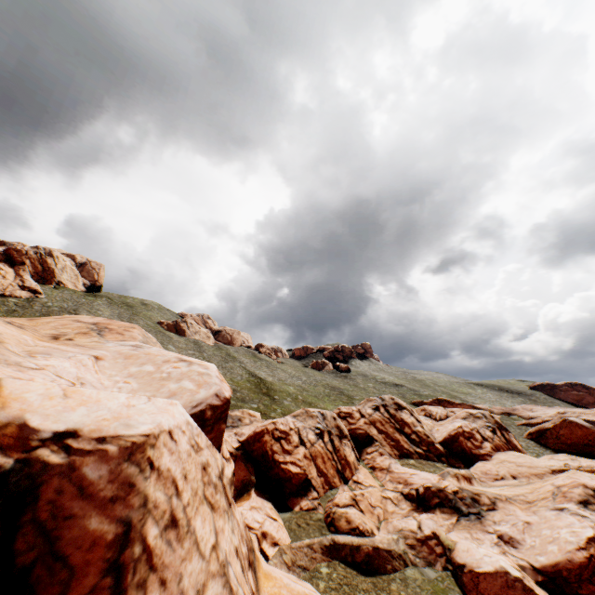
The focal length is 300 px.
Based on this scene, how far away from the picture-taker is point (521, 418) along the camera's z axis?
65.9m

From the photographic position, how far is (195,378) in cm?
1543

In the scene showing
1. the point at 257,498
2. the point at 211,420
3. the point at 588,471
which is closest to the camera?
the point at 211,420

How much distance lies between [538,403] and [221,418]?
95674 millimetres

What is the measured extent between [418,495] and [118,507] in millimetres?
32334

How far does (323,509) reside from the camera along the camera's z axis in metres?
28.3

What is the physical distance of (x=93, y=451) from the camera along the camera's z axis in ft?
22.8

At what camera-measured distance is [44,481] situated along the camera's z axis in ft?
20.2

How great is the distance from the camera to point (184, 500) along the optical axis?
7.93 meters

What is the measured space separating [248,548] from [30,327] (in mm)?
16766

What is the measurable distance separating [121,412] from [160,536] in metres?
3.34

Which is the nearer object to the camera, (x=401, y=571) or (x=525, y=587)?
(x=525, y=587)

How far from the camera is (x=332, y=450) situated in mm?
34688

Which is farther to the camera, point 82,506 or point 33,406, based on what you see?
point 33,406

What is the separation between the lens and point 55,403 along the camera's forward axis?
7.69 metres

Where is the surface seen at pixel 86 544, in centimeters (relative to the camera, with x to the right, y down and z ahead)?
(-431, 505, 609)

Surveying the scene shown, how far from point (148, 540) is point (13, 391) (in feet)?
16.0

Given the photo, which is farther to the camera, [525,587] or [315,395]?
[315,395]

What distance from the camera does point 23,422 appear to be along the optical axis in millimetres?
6816

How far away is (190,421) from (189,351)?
69.0 m

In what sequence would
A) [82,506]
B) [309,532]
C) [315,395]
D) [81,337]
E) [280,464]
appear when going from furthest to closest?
[315,395], [280,464], [309,532], [81,337], [82,506]

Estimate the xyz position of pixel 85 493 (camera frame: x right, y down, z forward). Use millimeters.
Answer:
(-4583, 4222, 6418)

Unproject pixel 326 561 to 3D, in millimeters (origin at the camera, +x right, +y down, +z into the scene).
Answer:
(2195, 19823, 22297)
